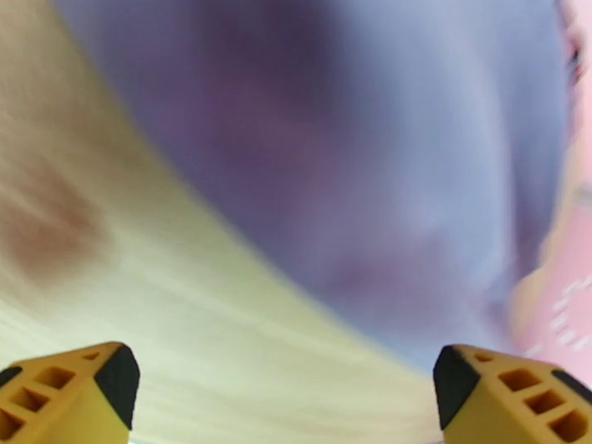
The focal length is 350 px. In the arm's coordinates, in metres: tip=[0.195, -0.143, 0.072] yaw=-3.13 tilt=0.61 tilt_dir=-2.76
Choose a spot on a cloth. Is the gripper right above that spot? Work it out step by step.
Cloth: pixel (360, 95)
Spot straight below the gripper: (200, 276)
Offset right in the image ≈ 0.084 m
Offset up in the image ≈ 0.075 m
Image right, in the arm's axes = (cos(yaw), sin(yaw)) = (cos(-3.13), sin(-3.13)) = (-1.000, -0.012)
Image up, in the arm's axes = (-sin(yaw), cos(yaw)) = (0.012, -1.000)
Move = offset right · image right + offset up · image up = 0.084 · (-1.000, -0.012) + 0.075 · (0.012, -1.000) = (-0.083, -0.076) m
Goal = tip + move = (0.195, -0.143) + (-0.083, -0.076) = (0.112, -0.219) m
Length of the move = √((-0.083)² + (-0.076)²) = 0.113 m
Lined up (within 0.02 m)? 0.113 ≥ 0.02, so no
